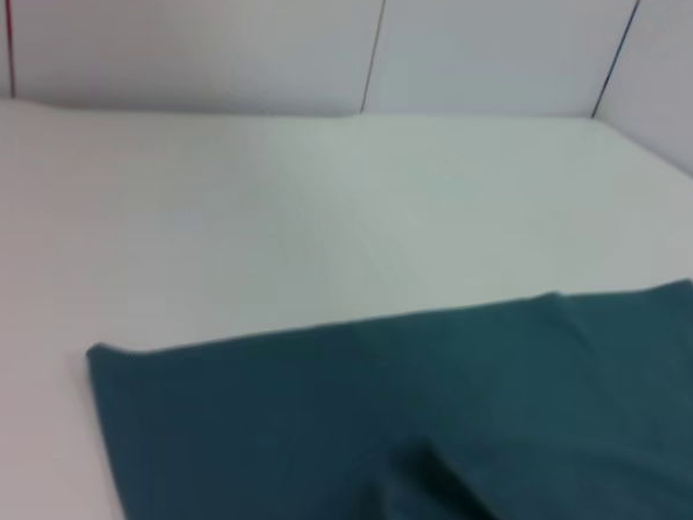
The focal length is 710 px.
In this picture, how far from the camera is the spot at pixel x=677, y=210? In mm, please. Somewhere near 823 millimetres.
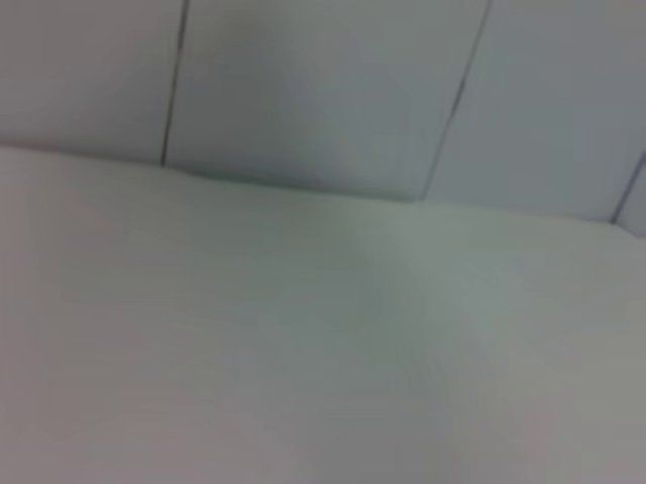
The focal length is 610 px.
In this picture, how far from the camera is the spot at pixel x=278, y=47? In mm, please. Somewhere near 779 millimetres.
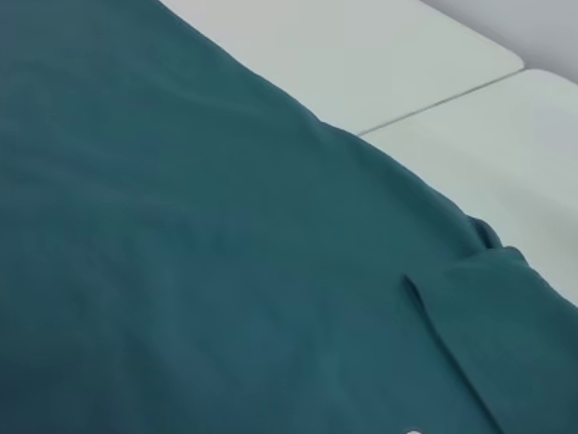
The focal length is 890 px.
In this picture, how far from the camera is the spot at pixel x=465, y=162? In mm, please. Somewhere near 633 millimetres.
